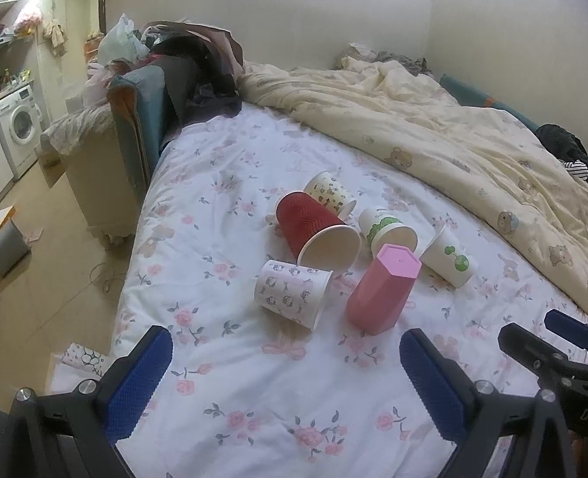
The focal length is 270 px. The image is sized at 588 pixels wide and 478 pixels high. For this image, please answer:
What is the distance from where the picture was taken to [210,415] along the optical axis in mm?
195

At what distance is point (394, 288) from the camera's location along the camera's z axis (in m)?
0.256

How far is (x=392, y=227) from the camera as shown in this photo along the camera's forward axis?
34.6cm

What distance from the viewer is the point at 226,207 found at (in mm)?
438

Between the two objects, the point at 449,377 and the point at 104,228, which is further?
the point at 104,228

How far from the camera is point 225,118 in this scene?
0.735 m

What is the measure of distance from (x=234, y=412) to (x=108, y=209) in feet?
2.884

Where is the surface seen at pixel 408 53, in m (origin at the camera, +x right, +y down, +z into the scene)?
(0.789, -1.269, 1.388)

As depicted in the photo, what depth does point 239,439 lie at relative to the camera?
191 mm

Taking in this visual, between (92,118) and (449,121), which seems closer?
(92,118)

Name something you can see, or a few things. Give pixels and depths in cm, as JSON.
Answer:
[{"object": "white patterned cup", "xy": [292, 295], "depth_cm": 26.5}, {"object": "bed", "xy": [284, 387], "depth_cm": 23.7}, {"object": "green-banded cup", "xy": [386, 230], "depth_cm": 34.6}, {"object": "spotted cup", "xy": [332, 193], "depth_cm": 42.3}, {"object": "pink cup", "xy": [382, 289], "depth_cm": 26.3}, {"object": "red cup", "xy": [314, 230], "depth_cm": 30.9}]

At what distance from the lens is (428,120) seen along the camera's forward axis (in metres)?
0.792

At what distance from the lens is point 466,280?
33.5 centimetres

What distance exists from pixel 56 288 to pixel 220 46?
1.303 meters

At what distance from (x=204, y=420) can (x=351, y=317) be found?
20.3 centimetres

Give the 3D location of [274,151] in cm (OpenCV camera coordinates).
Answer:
(-4.4, -20.3, 60.0)

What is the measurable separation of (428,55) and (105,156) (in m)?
1.930

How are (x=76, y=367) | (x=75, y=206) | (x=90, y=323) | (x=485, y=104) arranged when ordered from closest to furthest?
(x=76, y=367)
(x=90, y=323)
(x=485, y=104)
(x=75, y=206)
